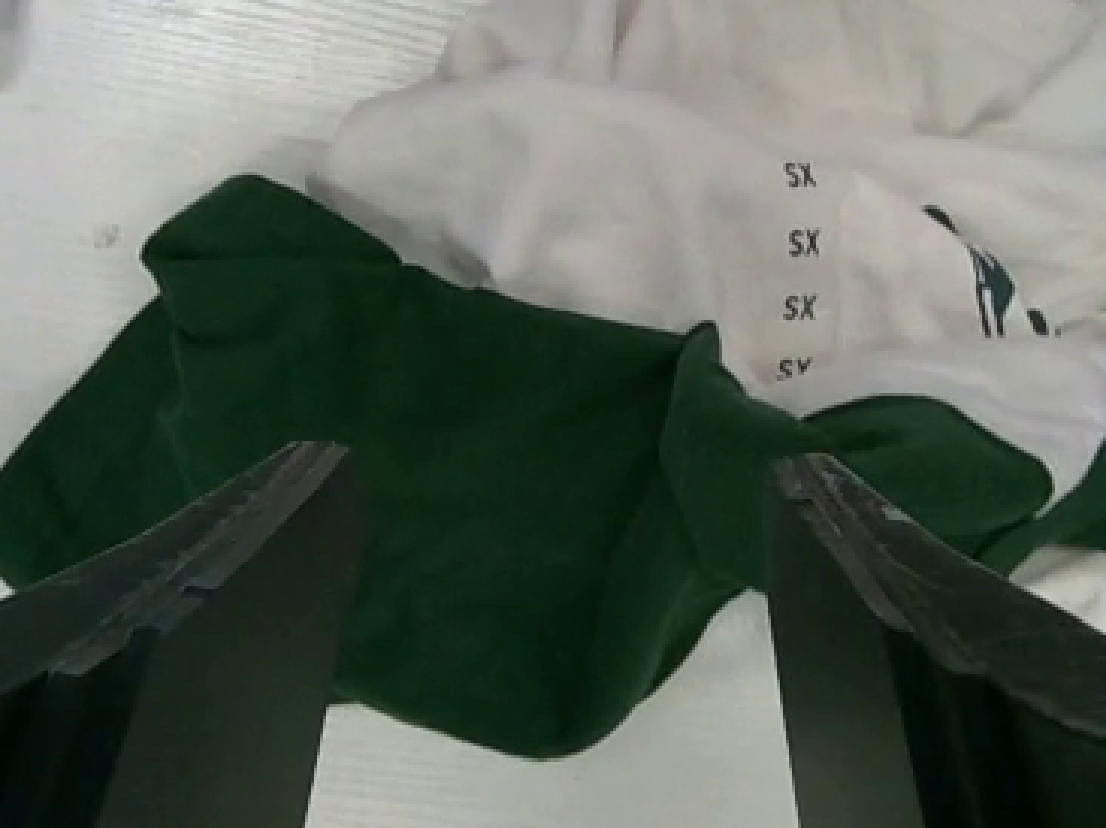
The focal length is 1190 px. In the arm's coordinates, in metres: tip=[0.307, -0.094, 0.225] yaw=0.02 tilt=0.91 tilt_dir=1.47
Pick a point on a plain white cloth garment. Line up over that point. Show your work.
Plain white cloth garment: pixel (883, 258)
Spot straight below the gripper: (481, 413)
Gap right in the image: about 0.111 m
Gap up in the image: about 0.043 m
Image right, in the arm's axes = (cos(yaw), sin(yaw)) = (cos(0.02), sin(0.02)) = (1.000, 0.020)
Image up, in the arm's axes = (-sin(yaw), cos(yaw)) = (-0.020, 1.000)
Move = gap right * image right + gap up * image up = 0.111 * (1.000, 0.020) + 0.043 * (-0.020, 1.000) = (0.110, 0.045) m
Target = tip + move = (0.307, -0.094) + (0.110, 0.045) = (0.417, -0.049) m
Distance to move = sqrt(0.110^2 + 0.045^2) = 0.119 m
Lined up before moving (within 0.02 m)? 0.119 >= 0.02, so no
